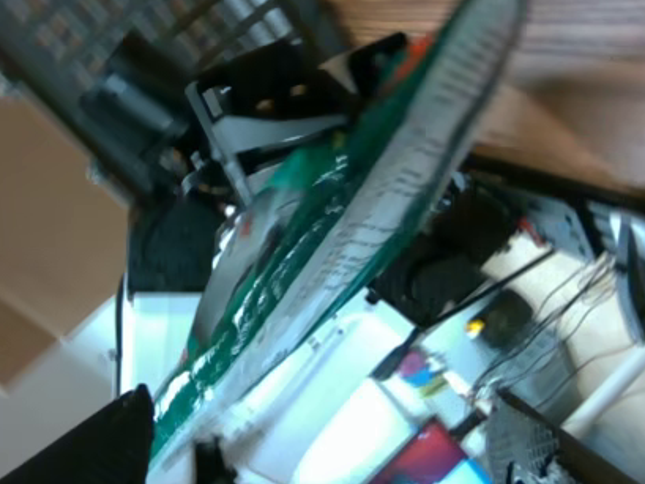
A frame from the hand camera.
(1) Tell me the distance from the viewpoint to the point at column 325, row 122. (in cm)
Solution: 23.4 cm.
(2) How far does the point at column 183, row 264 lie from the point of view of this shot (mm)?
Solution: 354 mm.
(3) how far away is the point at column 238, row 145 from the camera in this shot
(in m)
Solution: 0.259 m.
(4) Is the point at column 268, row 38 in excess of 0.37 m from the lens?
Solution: Yes.
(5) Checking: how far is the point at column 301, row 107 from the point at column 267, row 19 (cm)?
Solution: 27.6 cm.
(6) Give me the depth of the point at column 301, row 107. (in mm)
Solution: 265 mm.
